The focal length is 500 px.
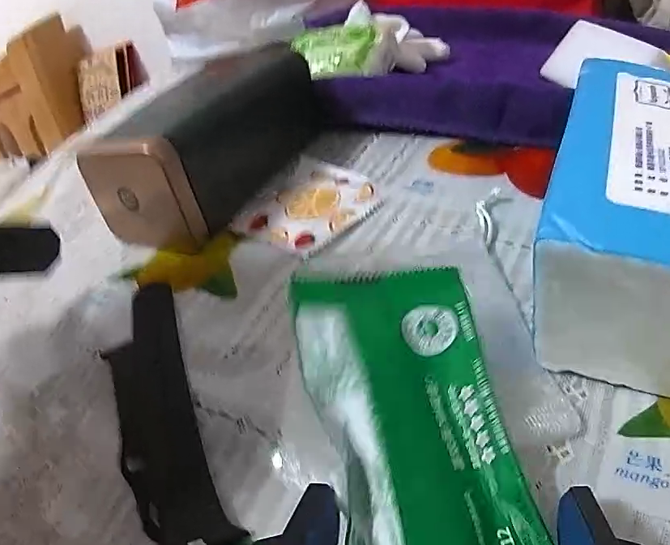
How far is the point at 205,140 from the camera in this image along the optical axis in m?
0.232

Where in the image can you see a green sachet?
(438, 489)

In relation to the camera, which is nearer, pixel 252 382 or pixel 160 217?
pixel 252 382

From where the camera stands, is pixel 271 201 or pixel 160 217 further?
pixel 271 201

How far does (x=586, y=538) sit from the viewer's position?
7.7cm

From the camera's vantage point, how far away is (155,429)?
16.9cm

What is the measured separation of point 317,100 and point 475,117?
0.320 feet

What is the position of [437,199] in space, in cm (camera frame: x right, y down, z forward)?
(4.8, -3.6, 23.7)

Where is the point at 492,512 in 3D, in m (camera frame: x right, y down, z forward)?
(0.037, 0.057, 0.106)

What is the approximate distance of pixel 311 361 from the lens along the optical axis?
13.7 cm

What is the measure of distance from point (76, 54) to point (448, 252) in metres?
1.020

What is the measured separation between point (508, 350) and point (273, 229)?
13.2 centimetres

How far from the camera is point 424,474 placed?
11.3 cm

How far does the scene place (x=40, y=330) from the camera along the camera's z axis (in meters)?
0.238

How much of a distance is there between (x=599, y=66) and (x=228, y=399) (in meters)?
0.216

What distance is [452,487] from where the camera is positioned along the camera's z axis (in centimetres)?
11.0

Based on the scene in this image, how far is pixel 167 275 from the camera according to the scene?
0.242 meters

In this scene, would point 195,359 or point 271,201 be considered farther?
point 271,201
